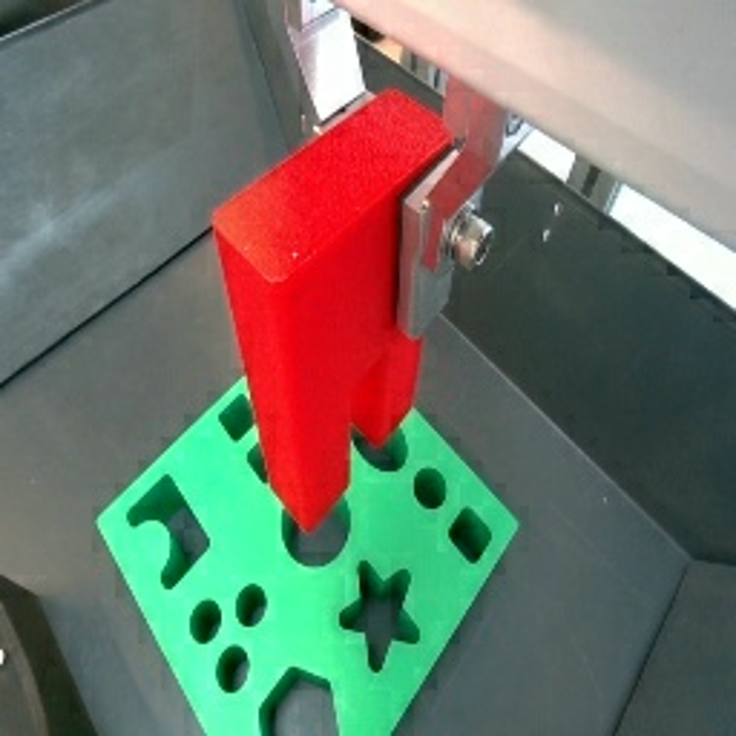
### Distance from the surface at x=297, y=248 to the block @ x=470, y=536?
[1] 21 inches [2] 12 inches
2

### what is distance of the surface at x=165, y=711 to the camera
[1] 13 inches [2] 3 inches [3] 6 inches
1

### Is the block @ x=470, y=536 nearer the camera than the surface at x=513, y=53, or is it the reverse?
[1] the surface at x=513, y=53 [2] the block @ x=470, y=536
1

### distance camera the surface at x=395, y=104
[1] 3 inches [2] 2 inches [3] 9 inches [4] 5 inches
4

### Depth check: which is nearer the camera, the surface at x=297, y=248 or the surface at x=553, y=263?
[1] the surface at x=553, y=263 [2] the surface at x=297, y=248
2

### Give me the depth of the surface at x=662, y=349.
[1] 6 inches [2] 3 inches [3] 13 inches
3

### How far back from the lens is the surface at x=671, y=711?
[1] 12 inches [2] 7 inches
1

